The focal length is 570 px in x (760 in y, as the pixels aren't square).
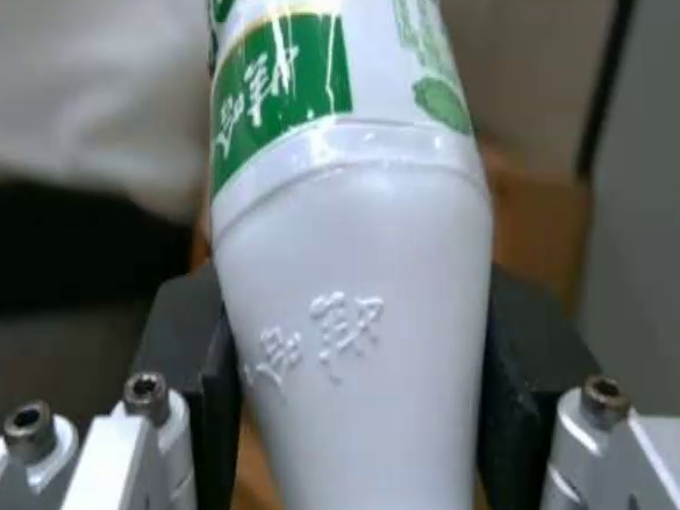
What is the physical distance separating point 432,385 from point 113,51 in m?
0.576

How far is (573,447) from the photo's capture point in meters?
0.082

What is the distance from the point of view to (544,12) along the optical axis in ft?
2.501

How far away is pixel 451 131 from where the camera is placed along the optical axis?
0.096 meters

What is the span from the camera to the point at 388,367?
0.283ft

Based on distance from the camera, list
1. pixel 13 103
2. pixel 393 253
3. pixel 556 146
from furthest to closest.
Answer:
pixel 556 146, pixel 13 103, pixel 393 253

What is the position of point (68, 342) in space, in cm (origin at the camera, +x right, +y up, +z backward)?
(-31.4, -7.5, -62.5)

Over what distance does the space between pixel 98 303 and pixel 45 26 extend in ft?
0.790

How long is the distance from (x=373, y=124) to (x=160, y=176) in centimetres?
57.8

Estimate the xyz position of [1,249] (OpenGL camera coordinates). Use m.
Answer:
(-0.339, 0.005, -0.541)

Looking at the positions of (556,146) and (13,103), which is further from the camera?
(556,146)

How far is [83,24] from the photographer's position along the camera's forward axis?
55.2 cm

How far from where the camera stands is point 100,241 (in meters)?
0.623

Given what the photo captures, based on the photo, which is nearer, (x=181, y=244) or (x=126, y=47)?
(x=126, y=47)

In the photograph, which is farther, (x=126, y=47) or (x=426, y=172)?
(x=126, y=47)

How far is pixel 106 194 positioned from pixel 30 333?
142mm

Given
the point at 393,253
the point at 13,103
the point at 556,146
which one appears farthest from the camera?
the point at 556,146

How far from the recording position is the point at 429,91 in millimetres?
97

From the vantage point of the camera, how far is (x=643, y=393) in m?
0.690

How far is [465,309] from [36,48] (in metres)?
0.549

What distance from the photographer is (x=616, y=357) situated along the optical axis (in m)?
0.709

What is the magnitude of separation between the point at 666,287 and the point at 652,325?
3.7cm

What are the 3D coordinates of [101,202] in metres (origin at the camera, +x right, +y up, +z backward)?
(-0.260, 0.043, -0.599)
